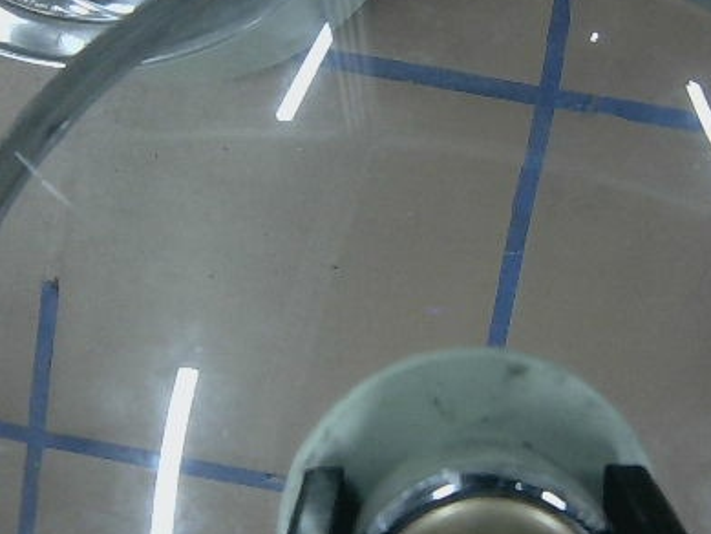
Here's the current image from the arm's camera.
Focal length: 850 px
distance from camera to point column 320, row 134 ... 40.8 centimeters
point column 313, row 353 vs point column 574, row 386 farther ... Point column 313, row 353
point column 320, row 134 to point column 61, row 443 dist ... 21.2 centimeters
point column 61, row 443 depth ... 46.0 centimeters
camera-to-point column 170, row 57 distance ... 19.1 centimeters
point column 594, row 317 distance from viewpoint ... 44.2 centimeters
